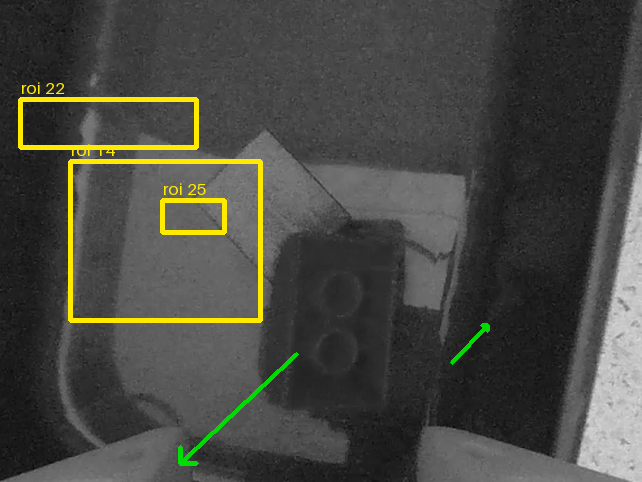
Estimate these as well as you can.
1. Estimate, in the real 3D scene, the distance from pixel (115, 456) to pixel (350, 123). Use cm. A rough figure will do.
12 cm.
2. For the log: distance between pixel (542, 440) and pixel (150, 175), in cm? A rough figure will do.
14 cm.
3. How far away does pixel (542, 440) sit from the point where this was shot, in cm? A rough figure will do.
10 cm.
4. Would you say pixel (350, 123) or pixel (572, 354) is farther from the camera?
Pixel (350, 123).
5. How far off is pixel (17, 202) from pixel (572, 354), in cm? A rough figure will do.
16 cm.
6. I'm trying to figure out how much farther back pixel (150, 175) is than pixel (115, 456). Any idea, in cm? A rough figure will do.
10 cm.
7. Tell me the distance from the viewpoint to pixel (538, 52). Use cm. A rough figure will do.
14 cm.
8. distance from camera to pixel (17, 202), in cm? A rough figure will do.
15 cm.
